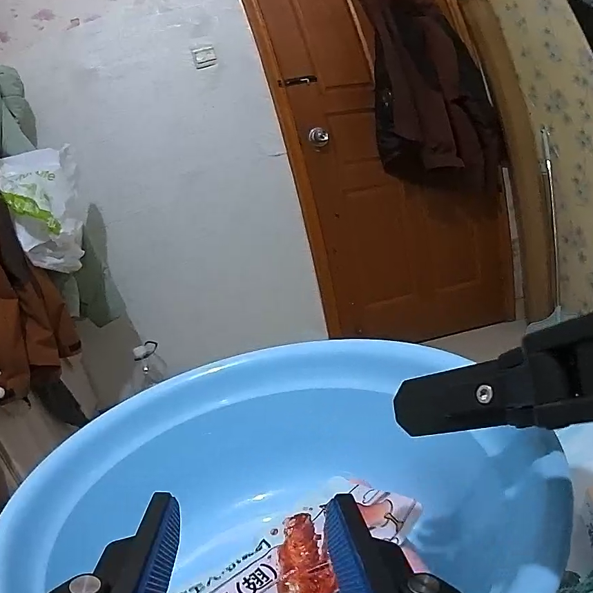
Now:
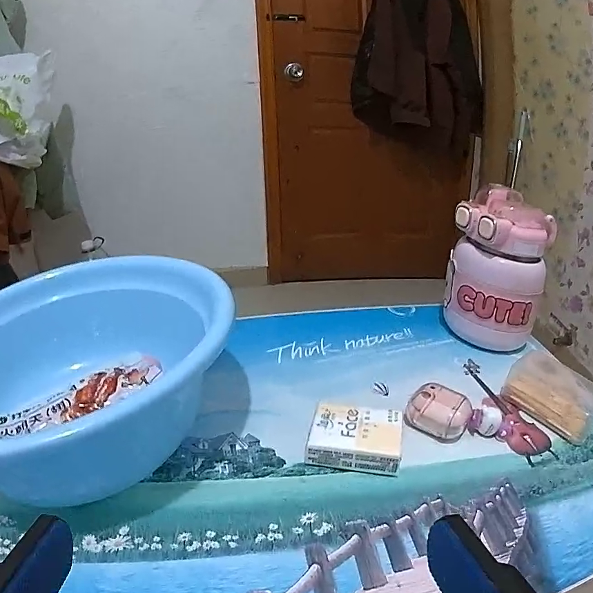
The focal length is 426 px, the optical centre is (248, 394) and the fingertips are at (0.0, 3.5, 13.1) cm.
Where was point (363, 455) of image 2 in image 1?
out of view
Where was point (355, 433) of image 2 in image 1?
out of view
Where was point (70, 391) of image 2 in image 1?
[264, 550]
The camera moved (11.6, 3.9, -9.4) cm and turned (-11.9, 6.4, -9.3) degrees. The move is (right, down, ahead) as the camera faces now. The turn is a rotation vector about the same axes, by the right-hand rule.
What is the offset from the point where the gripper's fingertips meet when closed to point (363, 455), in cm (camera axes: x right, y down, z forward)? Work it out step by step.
In image 1: out of view, so can't triangulate
Depth by eye ≈ 26.8 cm
Right of the camera ≈ 7.4 cm
Down from the camera ≈ 3.9 cm
Offset = (right, down, depth) − fingertips = (7.4, 3.9, 26.8) − (0.0, 3.5, 13.1) = (7.4, 0.4, 13.7) cm
Between the fingers? no
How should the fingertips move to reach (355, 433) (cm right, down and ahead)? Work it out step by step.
In image 1: out of view, so can't triangulate
Depth by eye ≈ 27.9 cm
Right of the camera ≈ 7.2 cm
Down from the camera ≈ 2.6 cm
Offset = (right, down, depth) − fingertips = (7.2, 2.6, 27.9) − (0.0, 3.5, 13.1) = (7.2, -0.9, 14.8) cm
Between the fingers? no
